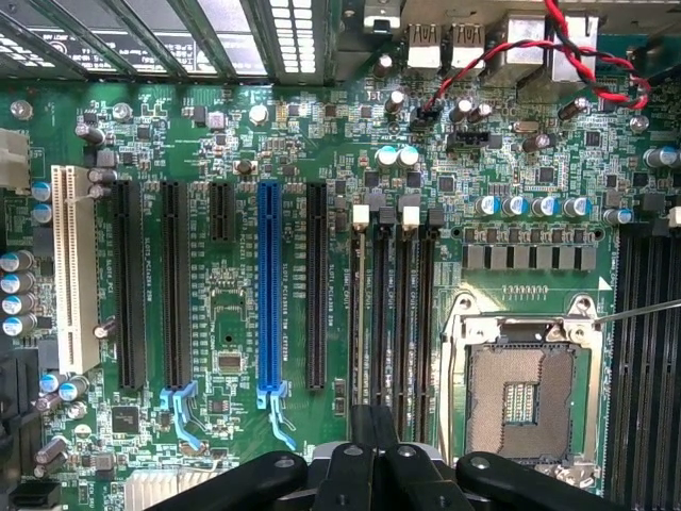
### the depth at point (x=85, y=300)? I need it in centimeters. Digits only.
17.8

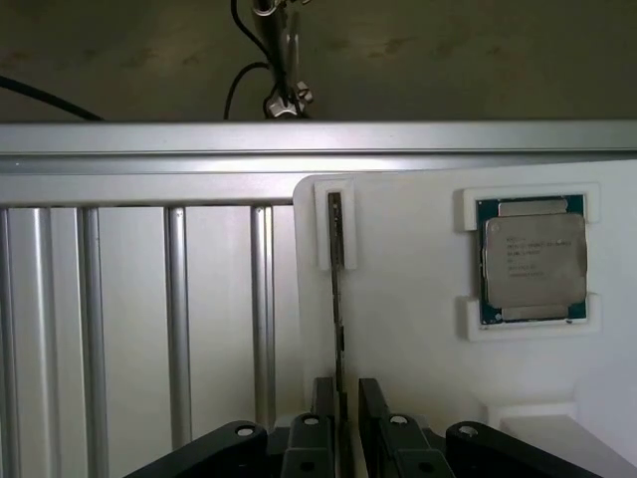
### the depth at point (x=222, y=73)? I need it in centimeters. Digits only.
101.1

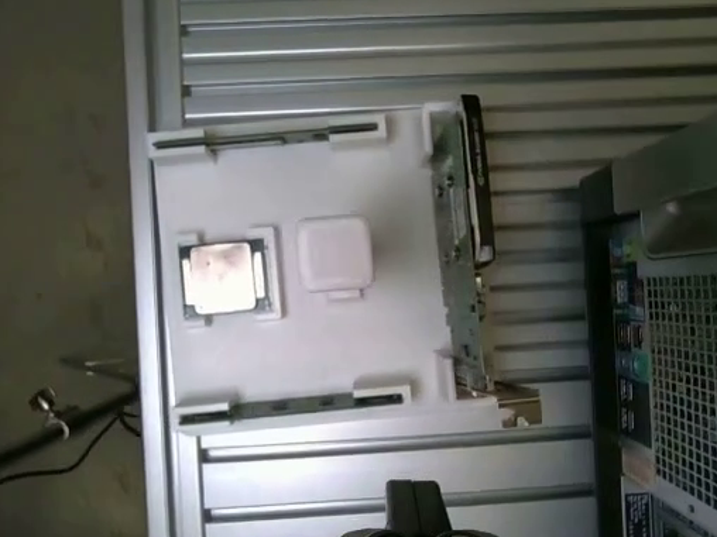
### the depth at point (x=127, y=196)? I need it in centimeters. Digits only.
122.0

